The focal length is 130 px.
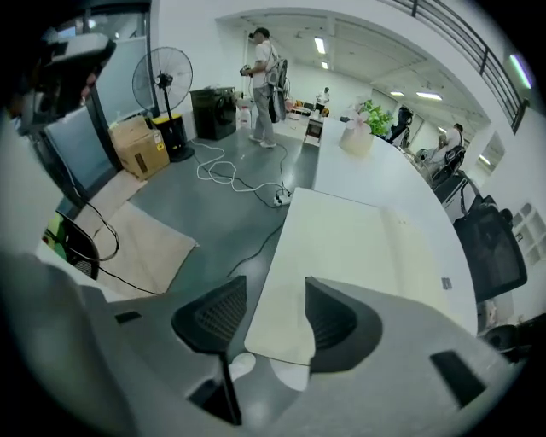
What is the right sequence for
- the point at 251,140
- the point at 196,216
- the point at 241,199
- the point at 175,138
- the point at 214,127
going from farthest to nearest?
the point at 251,140, the point at 214,127, the point at 175,138, the point at 241,199, the point at 196,216

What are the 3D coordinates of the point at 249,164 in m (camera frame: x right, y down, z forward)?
(-0.330, -0.637, 1.568)

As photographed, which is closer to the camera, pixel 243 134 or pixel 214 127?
pixel 214 127

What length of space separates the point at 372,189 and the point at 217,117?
7.815 ft

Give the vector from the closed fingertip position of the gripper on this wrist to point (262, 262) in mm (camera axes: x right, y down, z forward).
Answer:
(-83, 290, 755)

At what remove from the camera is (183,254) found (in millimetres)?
805

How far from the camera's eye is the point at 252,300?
70.6cm

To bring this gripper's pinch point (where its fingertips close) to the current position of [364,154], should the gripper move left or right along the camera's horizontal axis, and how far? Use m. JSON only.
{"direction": "right", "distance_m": 0.298}

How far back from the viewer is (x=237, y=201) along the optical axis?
1.16m

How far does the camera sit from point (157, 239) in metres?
0.82

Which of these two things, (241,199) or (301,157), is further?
(301,157)

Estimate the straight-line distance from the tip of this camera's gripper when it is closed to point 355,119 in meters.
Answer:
0.39

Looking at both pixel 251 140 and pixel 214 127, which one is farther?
pixel 251 140

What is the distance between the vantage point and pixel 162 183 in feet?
3.89

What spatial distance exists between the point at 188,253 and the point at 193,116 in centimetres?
233.3

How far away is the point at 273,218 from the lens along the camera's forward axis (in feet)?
3.61

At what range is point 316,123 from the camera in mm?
1955

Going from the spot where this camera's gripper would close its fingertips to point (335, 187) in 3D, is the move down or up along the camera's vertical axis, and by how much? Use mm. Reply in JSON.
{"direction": "up", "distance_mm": 102}

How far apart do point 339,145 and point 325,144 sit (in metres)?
0.06

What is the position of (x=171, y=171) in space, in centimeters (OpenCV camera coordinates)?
(-131.9, -52.9, 131.4)

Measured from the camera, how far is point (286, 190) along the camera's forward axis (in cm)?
132.7

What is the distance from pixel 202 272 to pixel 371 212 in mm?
961

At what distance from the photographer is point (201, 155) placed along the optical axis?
1591mm

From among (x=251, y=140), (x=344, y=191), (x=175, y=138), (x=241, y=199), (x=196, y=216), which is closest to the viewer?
(x=344, y=191)

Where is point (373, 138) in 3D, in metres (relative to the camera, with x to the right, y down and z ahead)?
(0.305, -0.233, 0.305)

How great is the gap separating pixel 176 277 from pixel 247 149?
1831mm

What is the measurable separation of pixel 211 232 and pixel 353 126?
105.0 cm
